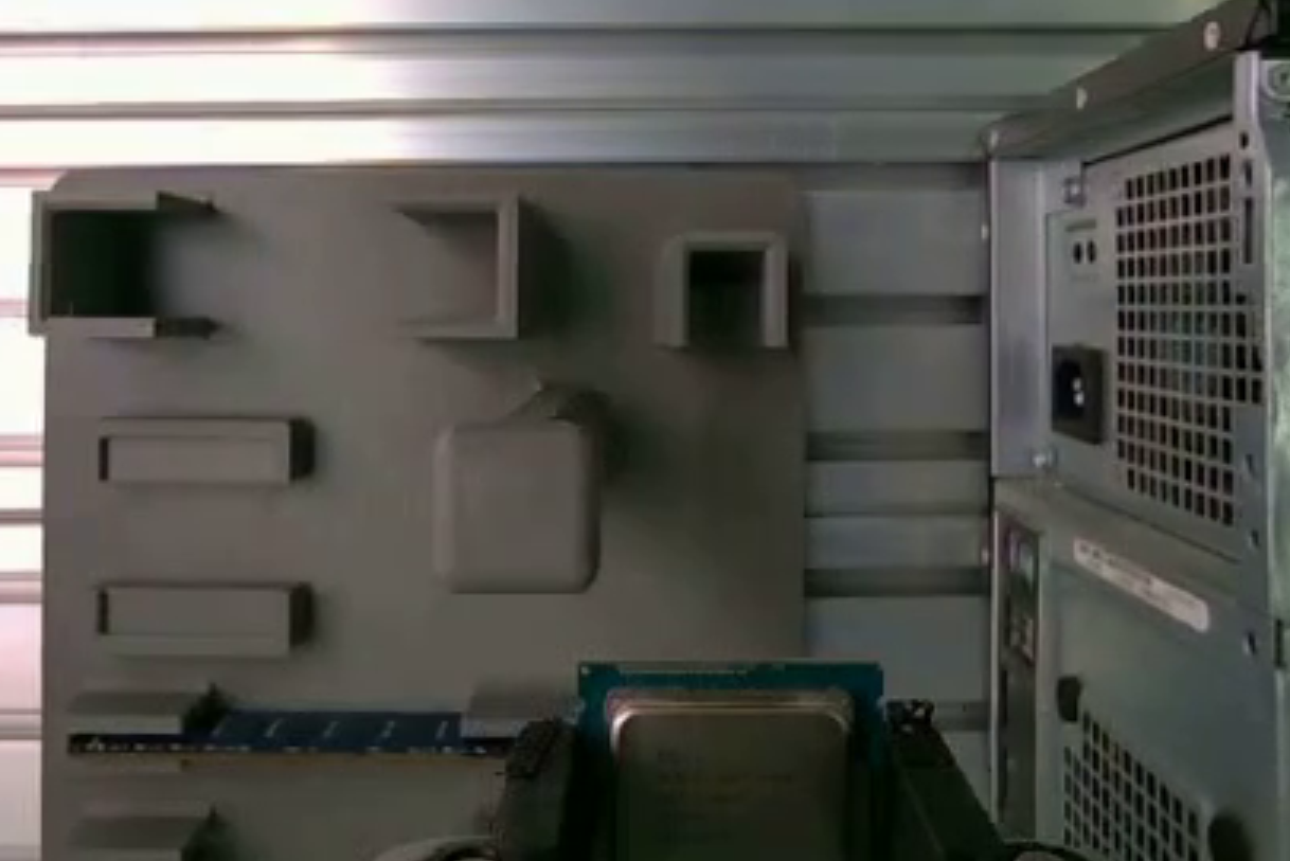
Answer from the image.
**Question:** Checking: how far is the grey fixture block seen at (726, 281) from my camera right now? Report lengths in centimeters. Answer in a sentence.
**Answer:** The distance from the camera to the grey fixture block seen at (726, 281) is 35.3 centimeters.

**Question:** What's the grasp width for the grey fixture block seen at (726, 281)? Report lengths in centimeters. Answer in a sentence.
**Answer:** For the grey fixture block seen at (726, 281), the width is 3.4 centimeters.

